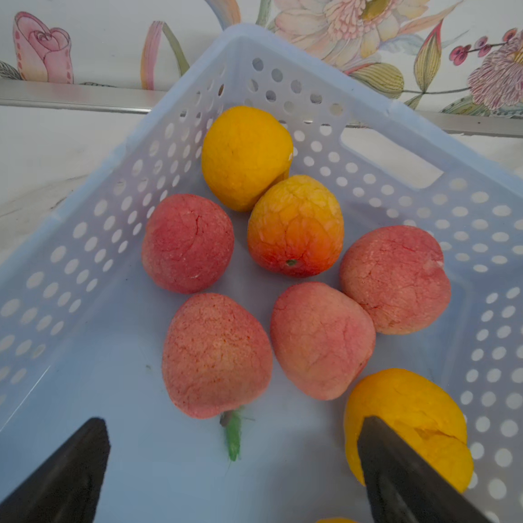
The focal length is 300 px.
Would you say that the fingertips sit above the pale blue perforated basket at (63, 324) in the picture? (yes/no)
No.
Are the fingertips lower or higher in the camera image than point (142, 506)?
The fingertips are higher in the camera image.
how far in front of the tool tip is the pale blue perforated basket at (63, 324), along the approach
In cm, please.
8.1 centimeters more.
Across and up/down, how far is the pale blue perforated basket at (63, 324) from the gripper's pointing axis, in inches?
Move the gripper 3.9 inches left and 0.8 inches down.
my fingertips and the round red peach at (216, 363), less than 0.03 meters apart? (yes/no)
No.
